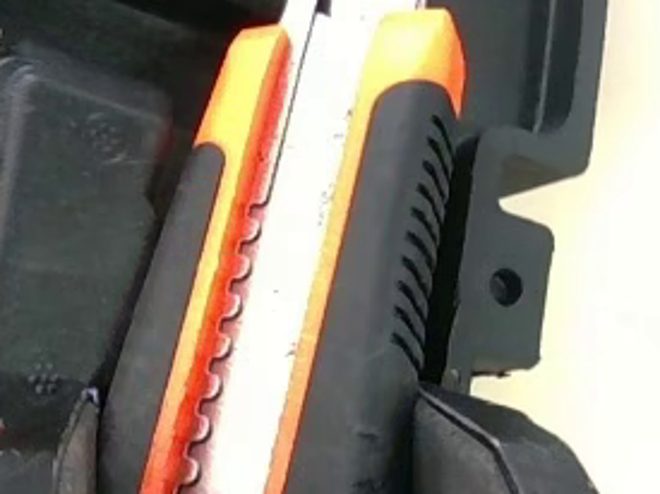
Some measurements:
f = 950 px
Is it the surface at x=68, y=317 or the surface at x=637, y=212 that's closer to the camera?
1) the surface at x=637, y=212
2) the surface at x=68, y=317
2
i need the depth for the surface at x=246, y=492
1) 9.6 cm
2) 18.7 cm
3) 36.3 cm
1
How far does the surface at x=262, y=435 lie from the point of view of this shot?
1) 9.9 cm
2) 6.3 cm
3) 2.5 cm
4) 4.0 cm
1
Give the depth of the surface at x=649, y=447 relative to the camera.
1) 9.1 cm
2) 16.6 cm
2
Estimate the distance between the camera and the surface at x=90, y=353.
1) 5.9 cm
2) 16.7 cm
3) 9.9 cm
3
